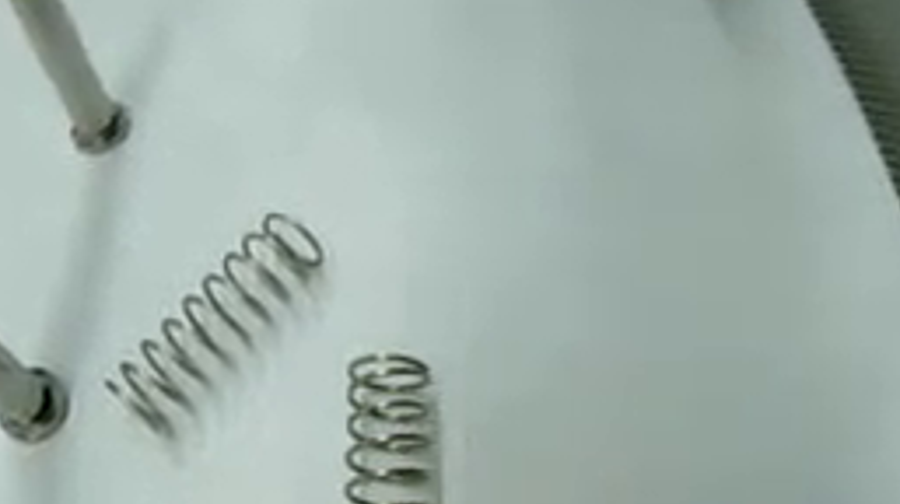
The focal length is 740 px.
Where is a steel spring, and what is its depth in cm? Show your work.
Location: (390, 386)
Endpoints: (344, 495), (435, 495)
Span in the image = 435 − 344 = 91 px
Physical span ≈ 1.7 cm
Distance from the camera = focal length × physical span / span in the image = 740 × 1.7 / 91 = 13.8 cm
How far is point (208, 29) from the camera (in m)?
0.217
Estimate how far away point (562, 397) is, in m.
0.143
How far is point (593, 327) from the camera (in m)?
0.151
